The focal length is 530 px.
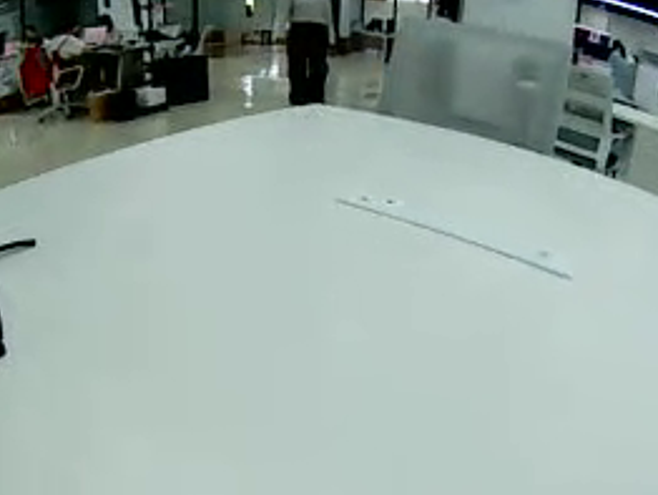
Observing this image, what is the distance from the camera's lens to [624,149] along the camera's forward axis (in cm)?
276.0

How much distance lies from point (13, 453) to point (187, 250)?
0.29 m

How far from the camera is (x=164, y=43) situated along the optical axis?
490.1 centimetres

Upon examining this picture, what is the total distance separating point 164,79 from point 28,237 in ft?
15.40

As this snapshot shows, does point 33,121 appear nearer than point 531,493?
No

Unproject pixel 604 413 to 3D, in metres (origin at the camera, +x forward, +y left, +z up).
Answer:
(0.343, -0.208, -0.111)

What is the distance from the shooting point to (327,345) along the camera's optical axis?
391 millimetres

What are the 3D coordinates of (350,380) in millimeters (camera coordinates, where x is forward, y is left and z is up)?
(354, -15, -90)

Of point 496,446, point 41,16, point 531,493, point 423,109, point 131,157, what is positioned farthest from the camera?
point 41,16

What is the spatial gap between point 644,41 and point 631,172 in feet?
13.71

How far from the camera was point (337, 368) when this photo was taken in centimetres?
36.6

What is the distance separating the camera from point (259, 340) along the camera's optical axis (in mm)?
389

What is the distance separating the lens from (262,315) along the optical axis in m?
0.42

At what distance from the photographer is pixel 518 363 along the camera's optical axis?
0.39 meters

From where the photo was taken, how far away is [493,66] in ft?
3.97

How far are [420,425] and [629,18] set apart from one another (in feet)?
23.57

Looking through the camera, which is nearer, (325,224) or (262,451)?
(262,451)

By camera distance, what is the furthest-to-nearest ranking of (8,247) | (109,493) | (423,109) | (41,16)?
1. (41,16)
2. (423,109)
3. (8,247)
4. (109,493)

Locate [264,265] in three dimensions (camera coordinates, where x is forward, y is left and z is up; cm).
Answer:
(50.3, 6.1, -1.6)

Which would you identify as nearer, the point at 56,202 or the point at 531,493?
the point at 531,493

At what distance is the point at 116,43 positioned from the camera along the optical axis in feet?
15.02

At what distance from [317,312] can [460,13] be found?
17.965 feet

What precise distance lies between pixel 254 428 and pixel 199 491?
0.190 ft
